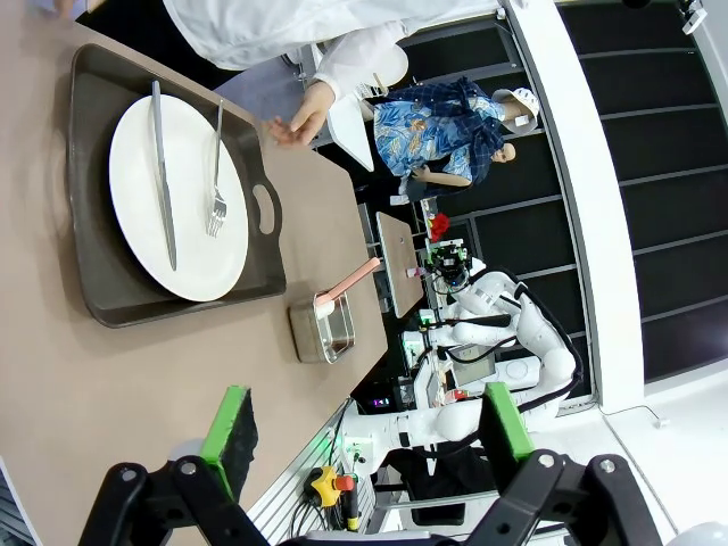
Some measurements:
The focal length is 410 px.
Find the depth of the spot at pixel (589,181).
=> 4.05 m
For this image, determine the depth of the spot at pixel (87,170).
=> 0.33 m
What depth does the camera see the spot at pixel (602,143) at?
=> 3.97 m
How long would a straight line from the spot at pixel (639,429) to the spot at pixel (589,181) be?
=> 2.79 m
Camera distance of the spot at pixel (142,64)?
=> 0.41 m
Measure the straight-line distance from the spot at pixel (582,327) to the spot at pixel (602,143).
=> 2.19 m
